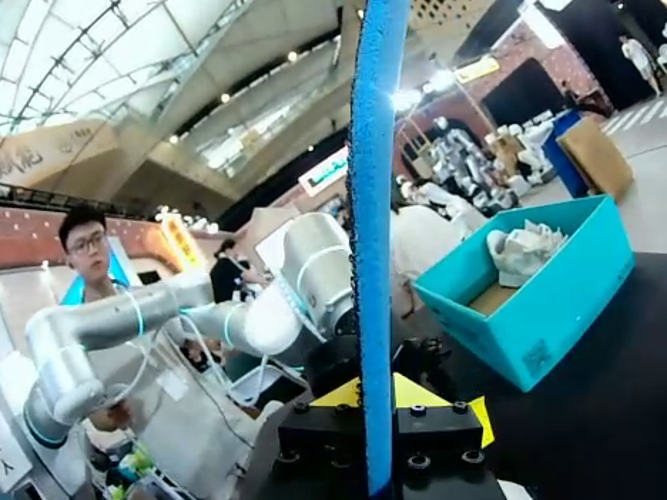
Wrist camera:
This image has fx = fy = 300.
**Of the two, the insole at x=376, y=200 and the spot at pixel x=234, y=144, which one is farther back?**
The spot at pixel x=234, y=144.

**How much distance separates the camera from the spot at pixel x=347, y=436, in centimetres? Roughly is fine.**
7 cm.

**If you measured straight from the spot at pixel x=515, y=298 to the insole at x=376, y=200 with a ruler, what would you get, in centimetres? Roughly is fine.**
33 cm.

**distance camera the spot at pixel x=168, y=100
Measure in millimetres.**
4433 mm.

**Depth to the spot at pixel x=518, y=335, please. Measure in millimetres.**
307 mm.

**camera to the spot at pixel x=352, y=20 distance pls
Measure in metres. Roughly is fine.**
5.01 m.

